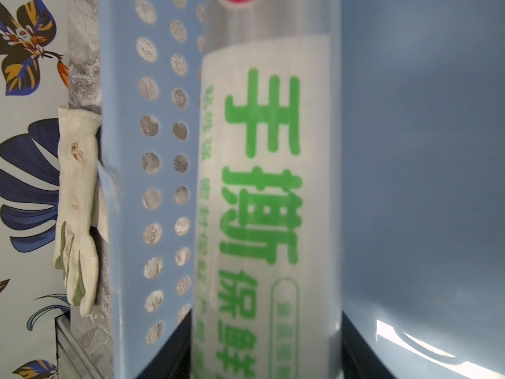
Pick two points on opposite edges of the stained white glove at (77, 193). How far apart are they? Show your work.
Real size ≈ 24.8 cm
Endpoints: (75, 305), (79, 109)
Size in the image = √((79 − 75)² + (305 − 109)²) = 196 px
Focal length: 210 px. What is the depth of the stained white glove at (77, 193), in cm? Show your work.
Distance = focal length × real size ÷ size in the image = 210 × 24.8 ÷ 196 = 26.6 cm
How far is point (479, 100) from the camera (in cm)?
8.5
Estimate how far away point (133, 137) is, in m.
0.09
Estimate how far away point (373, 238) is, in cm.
10.7
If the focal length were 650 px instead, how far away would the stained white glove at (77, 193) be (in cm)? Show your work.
Distance = focal length × real size ÷ size in the image = 650 × 24.8 ÷ 196 = 82.2 cm
